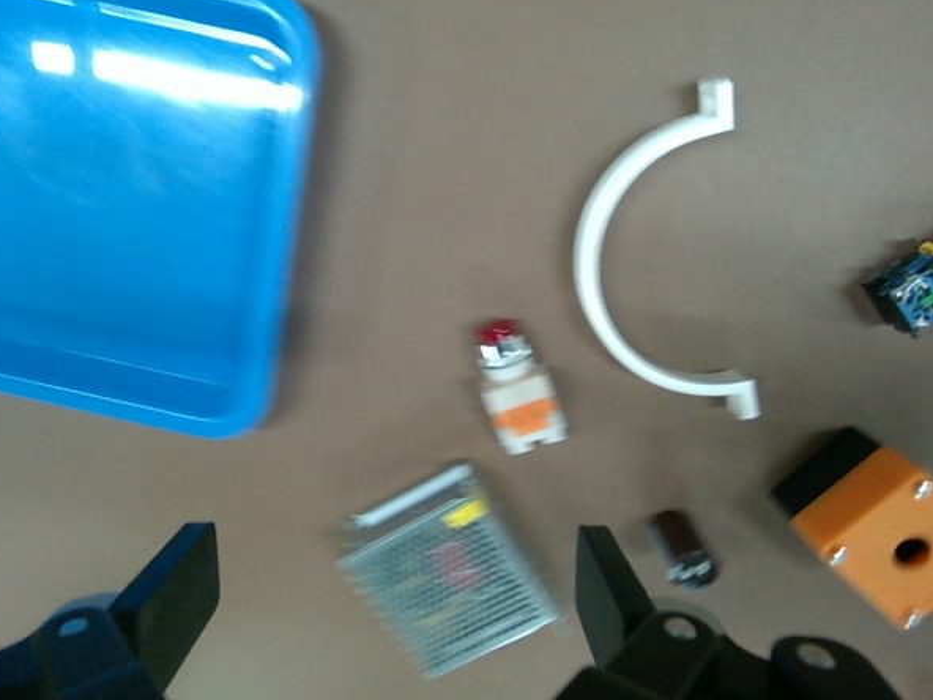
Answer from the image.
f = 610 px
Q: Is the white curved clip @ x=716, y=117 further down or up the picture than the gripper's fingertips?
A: Up.
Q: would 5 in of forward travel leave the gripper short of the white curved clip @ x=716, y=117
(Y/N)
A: Y.
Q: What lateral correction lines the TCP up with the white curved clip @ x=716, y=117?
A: 15.9 cm right.
